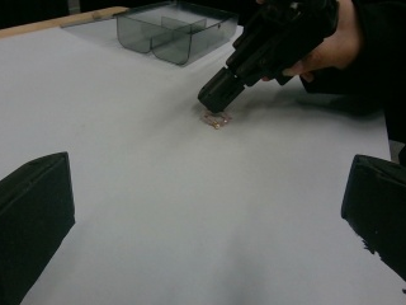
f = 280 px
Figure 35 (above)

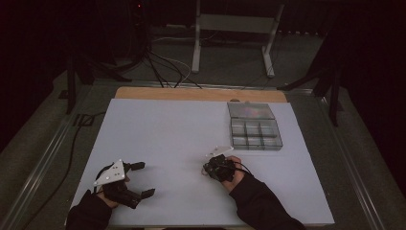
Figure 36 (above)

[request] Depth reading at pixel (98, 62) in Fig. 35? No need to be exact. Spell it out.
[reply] Thirty-five centimetres
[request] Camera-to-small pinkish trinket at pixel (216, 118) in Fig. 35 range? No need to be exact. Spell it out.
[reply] Twenty-eight centimetres
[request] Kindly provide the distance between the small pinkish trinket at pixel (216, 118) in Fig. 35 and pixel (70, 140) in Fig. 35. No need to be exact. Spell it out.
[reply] Fourteen centimetres
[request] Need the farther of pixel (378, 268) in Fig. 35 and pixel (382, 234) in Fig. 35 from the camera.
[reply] Pixel (378, 268) in Fig. 35
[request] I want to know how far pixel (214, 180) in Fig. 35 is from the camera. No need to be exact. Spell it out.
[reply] Twenty-one centimetres
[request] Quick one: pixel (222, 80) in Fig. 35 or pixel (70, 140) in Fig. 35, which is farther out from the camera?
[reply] Pixel (222, 80) in Fig. 35
